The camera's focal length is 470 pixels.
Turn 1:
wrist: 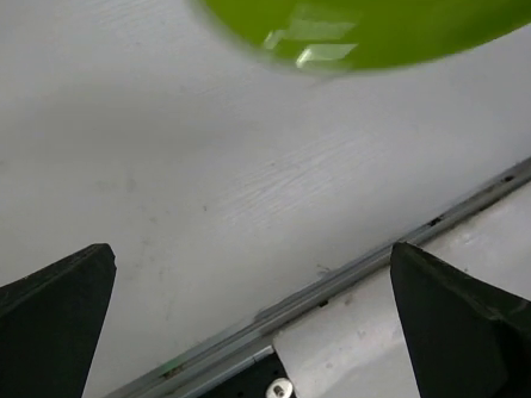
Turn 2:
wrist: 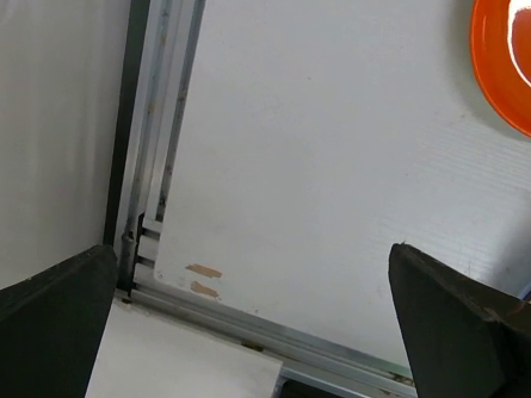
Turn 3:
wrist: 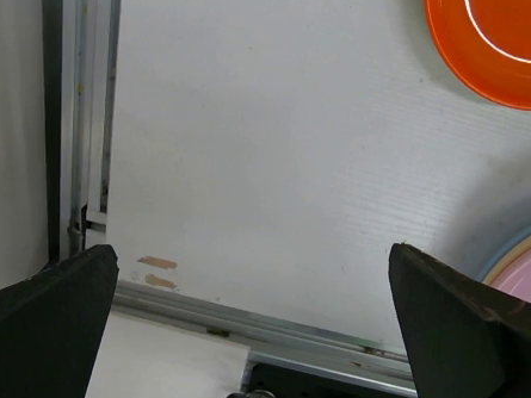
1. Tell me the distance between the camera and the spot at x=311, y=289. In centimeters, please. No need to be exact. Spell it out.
Thirty-seven centimetres.
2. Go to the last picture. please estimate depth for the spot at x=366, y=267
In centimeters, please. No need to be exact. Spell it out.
Thirty-five centimetres.
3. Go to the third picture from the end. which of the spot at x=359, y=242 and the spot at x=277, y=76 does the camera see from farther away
The spot at x=359, y=242.
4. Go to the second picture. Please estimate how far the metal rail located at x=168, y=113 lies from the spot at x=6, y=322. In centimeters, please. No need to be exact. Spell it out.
Thirty-two centimetres.
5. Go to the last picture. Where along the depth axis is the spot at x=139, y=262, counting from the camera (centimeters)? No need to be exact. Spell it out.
Thirty-eight centimetres.
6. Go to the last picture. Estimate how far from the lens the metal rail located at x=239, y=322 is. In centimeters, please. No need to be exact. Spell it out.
Thirty-nine centimetres.
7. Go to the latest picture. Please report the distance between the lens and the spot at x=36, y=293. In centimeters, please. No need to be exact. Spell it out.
Ten centimetres.
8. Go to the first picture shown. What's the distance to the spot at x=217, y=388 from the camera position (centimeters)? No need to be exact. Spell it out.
Forty-four centimetres.
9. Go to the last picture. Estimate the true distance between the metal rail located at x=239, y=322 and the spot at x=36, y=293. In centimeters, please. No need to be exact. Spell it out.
Thirty centimetres.
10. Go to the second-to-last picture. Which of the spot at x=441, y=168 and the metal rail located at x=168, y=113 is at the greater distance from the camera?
The metal rail located at x=168, y=113.
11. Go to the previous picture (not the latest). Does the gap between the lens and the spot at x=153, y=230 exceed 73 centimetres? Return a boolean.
False
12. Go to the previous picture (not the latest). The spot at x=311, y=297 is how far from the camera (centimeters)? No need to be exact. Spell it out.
Thirty-nine centimetres.
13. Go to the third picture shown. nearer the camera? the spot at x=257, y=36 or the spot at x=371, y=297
The spot at x=257, y=36.
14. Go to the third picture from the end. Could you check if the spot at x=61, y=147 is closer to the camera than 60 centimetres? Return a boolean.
True
